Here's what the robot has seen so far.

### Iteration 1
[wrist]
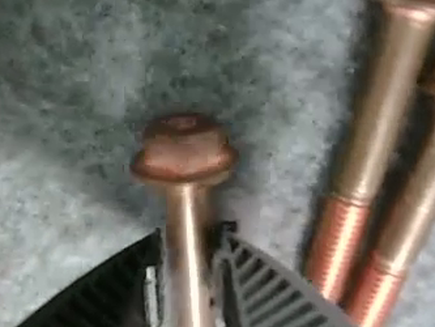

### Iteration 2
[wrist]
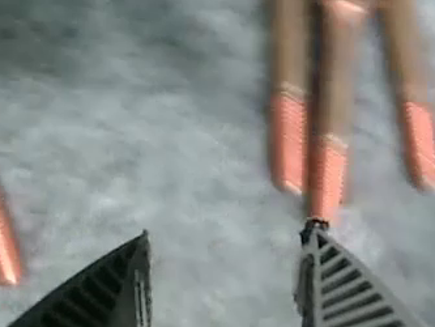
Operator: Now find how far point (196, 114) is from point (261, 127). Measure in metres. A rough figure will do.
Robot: approx. 0.02 m
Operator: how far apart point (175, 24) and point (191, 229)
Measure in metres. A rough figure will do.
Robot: approx. 0.06 m
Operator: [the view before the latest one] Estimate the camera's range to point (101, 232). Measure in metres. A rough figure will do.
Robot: approx. 0.15 m
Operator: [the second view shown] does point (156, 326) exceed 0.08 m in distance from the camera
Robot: yes
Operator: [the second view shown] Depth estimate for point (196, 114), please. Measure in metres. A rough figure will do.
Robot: approx. 0.17 m
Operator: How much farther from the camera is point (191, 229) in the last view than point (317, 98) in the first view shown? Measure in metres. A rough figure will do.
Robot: 0.03 m
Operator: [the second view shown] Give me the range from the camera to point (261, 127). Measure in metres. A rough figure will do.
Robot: approx. 0.17 m
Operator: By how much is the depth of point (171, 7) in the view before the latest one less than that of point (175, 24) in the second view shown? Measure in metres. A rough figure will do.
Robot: 0.03 m
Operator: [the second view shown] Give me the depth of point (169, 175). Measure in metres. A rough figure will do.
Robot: approx. 0.17 m
